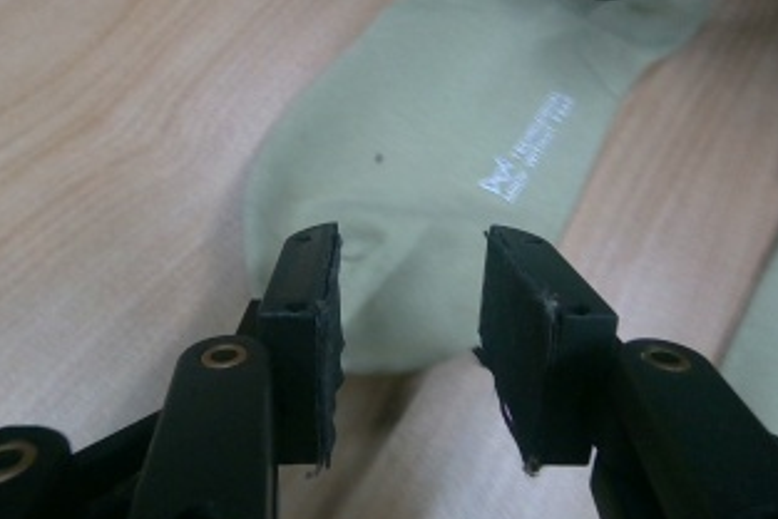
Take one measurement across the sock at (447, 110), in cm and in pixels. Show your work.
Actual size ≈ 7.9 cm
Edges: (359, 41), (570, 207)
Size in pixels = √((570 - 359)² + (207 - 41)²) = 268 px
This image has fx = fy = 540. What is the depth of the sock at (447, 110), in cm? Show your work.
Distance = focal length · actual size / size in pixels = 540 · 7.9 / 268 = 15.9 cm
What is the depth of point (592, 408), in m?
0.075
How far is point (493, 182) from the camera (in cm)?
15.0
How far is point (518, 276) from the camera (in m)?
0.085
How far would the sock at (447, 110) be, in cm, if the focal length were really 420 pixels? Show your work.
Distance = focal length · actual size / size in pixels = 420 · 7.9 / 268 = 12.4 cm
